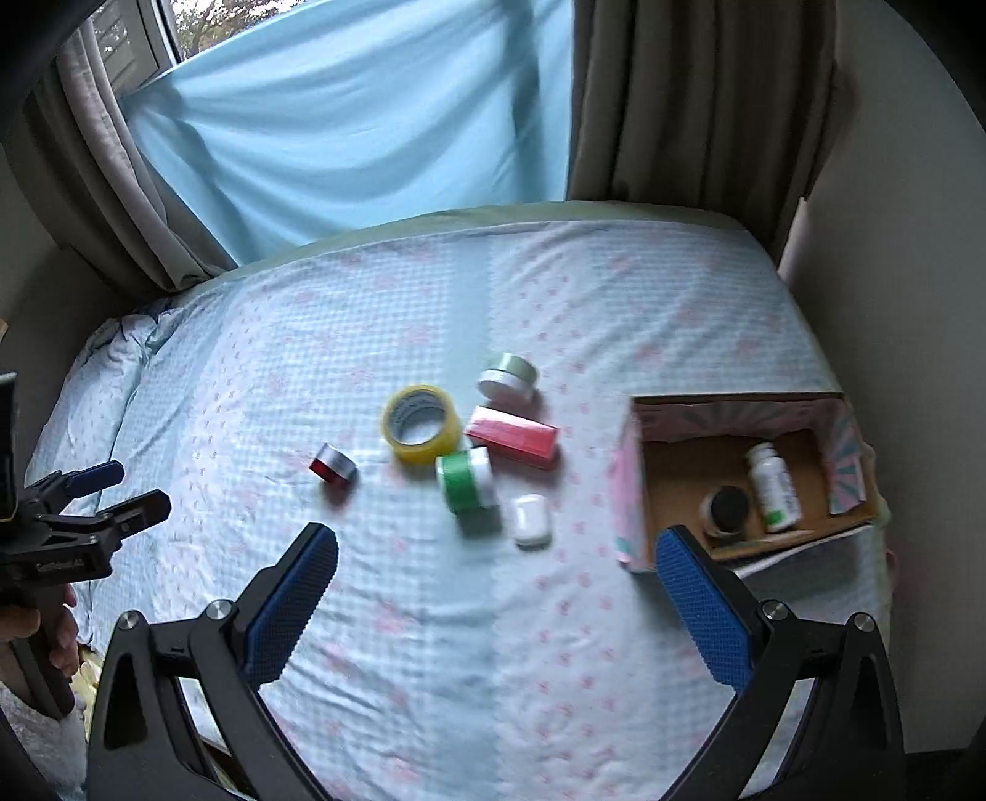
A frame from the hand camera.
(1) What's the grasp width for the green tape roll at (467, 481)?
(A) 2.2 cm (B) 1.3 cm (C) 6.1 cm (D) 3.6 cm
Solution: C
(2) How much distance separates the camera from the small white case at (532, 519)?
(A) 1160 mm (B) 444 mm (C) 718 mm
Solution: B
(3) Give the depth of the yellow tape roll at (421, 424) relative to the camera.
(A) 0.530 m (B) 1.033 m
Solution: A
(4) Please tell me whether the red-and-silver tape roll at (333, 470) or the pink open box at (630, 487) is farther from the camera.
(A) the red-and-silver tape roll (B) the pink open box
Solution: A
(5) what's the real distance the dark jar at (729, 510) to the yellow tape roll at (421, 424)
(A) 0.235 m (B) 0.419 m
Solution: B
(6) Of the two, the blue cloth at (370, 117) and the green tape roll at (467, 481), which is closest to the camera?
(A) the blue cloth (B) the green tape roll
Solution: B
